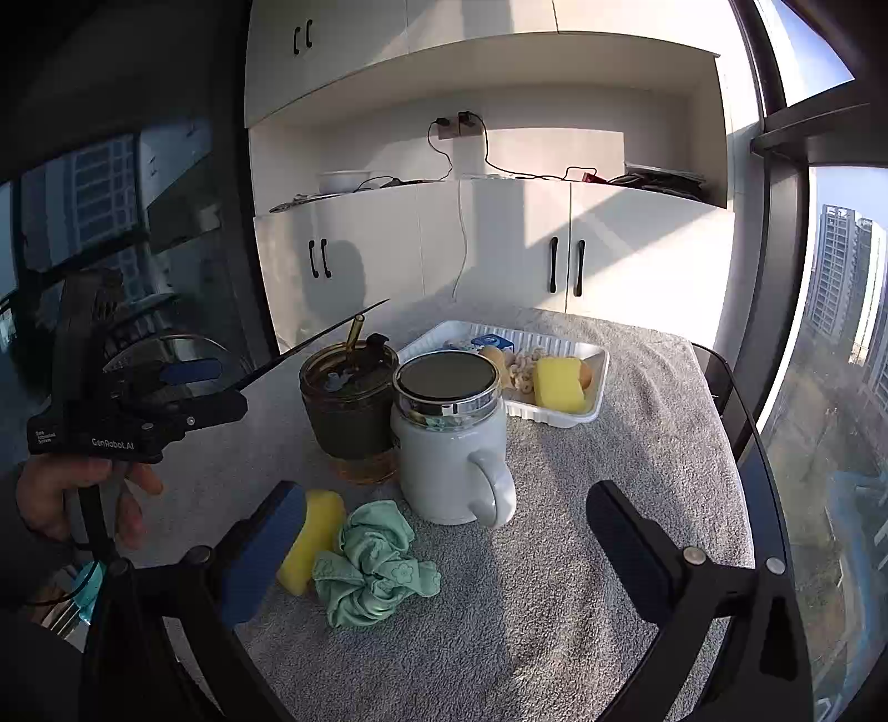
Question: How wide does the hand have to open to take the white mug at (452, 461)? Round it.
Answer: Something like 8 cm.

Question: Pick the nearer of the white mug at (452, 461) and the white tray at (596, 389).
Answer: It's the white mug.

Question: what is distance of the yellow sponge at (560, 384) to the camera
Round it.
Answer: About 37 cm from the camera.

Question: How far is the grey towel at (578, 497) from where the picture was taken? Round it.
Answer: Depth: 28 cm.

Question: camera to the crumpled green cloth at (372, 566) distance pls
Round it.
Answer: The crumpled green cloth at (372, 566) sits about 18 cm away.

